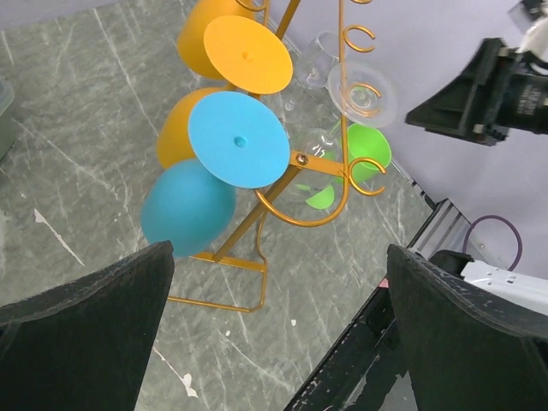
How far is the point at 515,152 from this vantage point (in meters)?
0.684

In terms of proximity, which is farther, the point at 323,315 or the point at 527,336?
the point at 323,315

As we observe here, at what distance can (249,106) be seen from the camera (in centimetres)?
27.1

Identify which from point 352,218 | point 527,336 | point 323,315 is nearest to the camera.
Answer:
point 527,336

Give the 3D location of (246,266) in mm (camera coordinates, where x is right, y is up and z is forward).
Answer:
(-38, -86, 520)

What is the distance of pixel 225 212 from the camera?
0.337 metres

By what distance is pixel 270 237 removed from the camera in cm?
62.2

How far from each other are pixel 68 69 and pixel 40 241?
0.936 feet

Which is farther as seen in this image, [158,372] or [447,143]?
[447,143]

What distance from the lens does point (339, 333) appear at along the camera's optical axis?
603 mm

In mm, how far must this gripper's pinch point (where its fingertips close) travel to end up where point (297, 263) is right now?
482

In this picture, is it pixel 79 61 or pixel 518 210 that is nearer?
pixel 79 61

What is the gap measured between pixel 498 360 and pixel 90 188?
566 millimetres

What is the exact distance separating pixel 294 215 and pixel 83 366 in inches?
22.63

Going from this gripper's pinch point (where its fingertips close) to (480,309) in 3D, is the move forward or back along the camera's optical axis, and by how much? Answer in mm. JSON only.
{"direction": "back", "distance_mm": 69}

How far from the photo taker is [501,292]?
49.9 centimetres

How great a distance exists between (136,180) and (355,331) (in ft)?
1.406

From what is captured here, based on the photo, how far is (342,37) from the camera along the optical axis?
1.165 feet

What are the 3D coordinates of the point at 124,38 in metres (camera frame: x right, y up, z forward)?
(-0.263, 0.296, 0.665)

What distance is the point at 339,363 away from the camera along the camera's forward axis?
581 mm

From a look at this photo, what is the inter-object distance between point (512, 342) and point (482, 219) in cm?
85.9

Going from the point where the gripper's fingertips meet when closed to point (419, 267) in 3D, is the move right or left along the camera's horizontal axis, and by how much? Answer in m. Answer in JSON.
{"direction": "right", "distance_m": 0.043}

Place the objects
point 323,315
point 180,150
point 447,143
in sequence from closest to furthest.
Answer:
1. point 180,150
2. point 323,315
3. point 447,143

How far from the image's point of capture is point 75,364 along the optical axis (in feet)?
0.282

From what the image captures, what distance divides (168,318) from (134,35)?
1.641ft

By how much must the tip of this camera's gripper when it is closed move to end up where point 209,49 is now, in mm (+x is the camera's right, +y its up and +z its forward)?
(-50, 135, 128)

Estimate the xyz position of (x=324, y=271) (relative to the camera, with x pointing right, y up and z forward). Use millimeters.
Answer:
(88, -114, 638)
